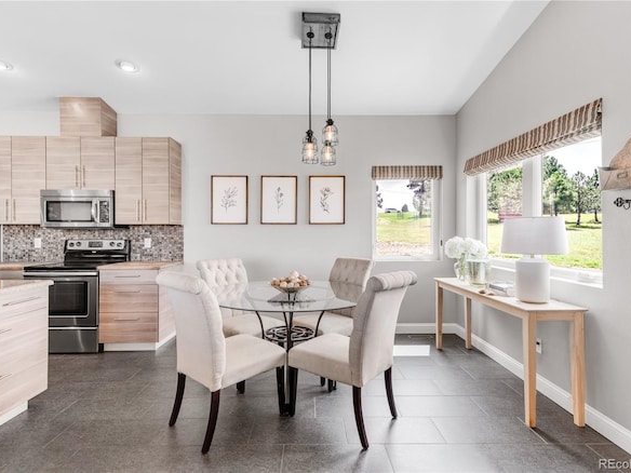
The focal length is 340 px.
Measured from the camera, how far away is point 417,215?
4.24 metres

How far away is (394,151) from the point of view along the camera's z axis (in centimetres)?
413

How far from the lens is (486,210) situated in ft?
11.9

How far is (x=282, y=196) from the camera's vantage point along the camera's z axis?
13.5 ft

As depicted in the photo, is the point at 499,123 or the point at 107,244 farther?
the point at 107,244

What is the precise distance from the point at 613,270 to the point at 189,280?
2.43 metres

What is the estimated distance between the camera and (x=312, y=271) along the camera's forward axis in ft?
13.5

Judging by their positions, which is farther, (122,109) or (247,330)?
(122,109)

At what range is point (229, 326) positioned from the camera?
276 cm

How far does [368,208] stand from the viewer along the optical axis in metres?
4.13

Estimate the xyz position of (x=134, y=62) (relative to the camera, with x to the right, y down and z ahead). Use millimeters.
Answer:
(-1675, -1619, 3175)

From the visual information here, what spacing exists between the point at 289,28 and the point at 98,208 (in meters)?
2.74

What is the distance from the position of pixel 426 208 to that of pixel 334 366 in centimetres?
282

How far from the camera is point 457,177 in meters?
4.07

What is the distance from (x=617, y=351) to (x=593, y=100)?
4.96 feet

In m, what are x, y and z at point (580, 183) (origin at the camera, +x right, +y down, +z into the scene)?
(1.90, -0.38, 2.37)

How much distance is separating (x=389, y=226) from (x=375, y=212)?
251 millimetres

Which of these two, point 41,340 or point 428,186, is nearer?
point 41,340

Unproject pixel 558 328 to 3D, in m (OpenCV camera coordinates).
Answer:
(1.72, 0.66, 2.36)

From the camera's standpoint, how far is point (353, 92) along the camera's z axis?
3608mm

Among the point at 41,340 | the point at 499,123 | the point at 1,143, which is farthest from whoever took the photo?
the point at 1,143

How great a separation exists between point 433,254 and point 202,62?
330cm

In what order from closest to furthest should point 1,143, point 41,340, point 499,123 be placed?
point 41,340 < point 499,123 < point 1,143
